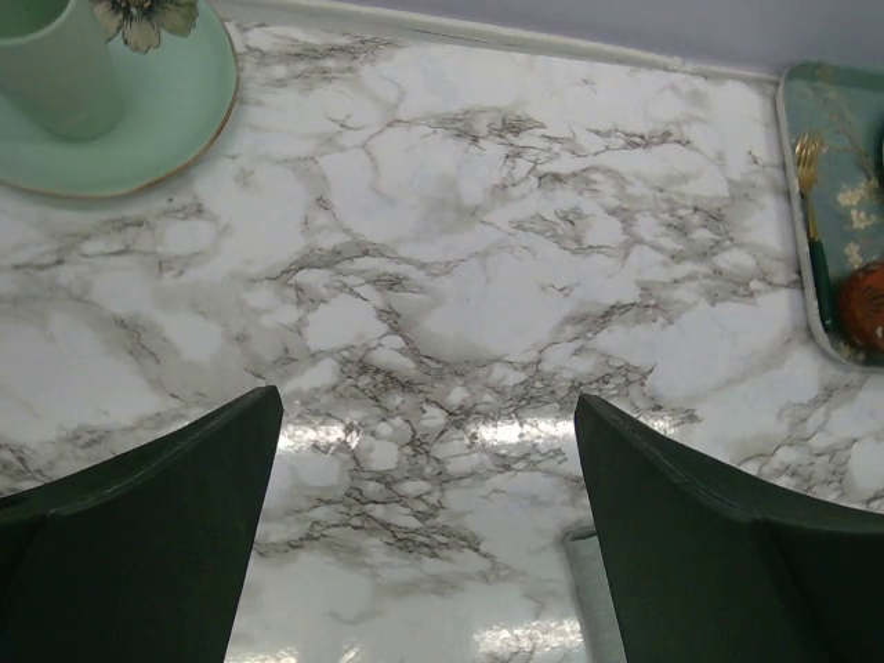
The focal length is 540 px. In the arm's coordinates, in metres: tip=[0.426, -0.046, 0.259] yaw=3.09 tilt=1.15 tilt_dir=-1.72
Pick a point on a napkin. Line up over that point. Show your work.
Napkin: at (591, 597)
Going straight down, the gripper lands at: (364, 452)
Offset right in the image ≈ 0.165 m
Offset up in the image ≈ -0.101 m
Image right, in the arm's axes = (cos(yaw), sin(yaw)) = (cos(3.09), sin(3.09)) = (-0.999, 0.052)
Image up, in the arm's axes = (-sin(yaw), cos(yaw)) = (-0.052, -0.999)
Move = offset right × image right + offset up × image up = 0.165 × (-0.999, 0.052) + (-0.101) × (-0.052, -0.999) = (-0.160, 0.109) m
Goal = tip + move = (0.426, -0.046) + (-0.160, 0.109) = (0.266, 0.063) m
Length of the move = √((-0.160)² + 0.109²) = 0.194 m
Lined up before the move (within 0.02 m)? 0.194 ≥ 0.02, so no
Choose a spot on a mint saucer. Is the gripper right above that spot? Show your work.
Mint saucer: at (166, 131)
Going straight down, the gripper lands at: (364, 452)
Offset right in the image ≈ -0.152 m
Offset up in the image ≈ 0.221 m
Image right, in the arm's axes = (cos(yaw), sin(yaw)) = (cos(3.09), sin(3.09)) = (-0.999, 0.052)
Image up, in the arm's axes = (-sin(yaw), cos(yaw)) = (-0.052, -0.999)
Move = offset right × image right + offset up × image up = -0.152 × (-0.999, 0.052) + 0.221 × (-0.052, -0.999) = (0.140, -0.229) m
Goal = tip + move = (0.426, -0.046) + (0.140, -0.229) = (0.566, -0.275) m
Length of the move = √(0.140² + (-0.229)²) = 0.268 m
Lined up (within 0.02 m)? 0.268 ≥ 0.02, so no
